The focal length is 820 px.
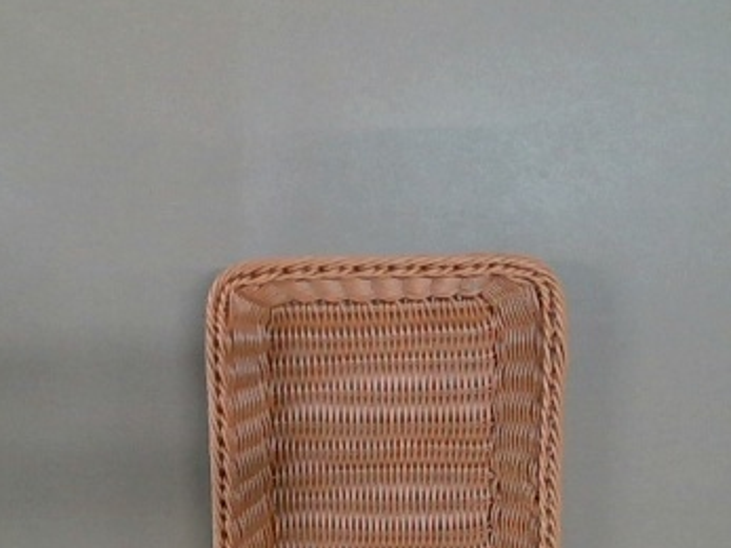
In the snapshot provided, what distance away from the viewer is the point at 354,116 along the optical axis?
0.607 metres

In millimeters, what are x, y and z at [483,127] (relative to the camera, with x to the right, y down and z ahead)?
(85, -105, 607)

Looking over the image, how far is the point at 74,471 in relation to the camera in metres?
0.618

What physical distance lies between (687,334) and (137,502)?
43.9 centimetres

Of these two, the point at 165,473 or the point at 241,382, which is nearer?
the point at 241,382

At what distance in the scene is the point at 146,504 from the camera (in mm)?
619

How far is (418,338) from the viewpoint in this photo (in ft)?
1.994

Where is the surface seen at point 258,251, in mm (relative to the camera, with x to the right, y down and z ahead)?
(-81, -16, 611)

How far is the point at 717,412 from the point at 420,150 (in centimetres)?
29.7

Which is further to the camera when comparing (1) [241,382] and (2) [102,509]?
(2) [102,509]

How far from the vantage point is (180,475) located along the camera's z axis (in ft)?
2.028

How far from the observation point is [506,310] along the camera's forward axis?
0.594 meters

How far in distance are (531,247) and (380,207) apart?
11.6 centimetres

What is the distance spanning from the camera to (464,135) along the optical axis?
60.8 centimetres

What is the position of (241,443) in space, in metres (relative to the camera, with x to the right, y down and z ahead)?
(-0.090, 0.123, 0.580)

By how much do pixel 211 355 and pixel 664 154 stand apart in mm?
355

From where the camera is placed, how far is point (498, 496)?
1.998 ft

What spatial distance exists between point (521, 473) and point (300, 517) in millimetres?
172

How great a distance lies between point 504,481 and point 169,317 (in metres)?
0.281

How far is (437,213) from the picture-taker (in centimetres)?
61.0
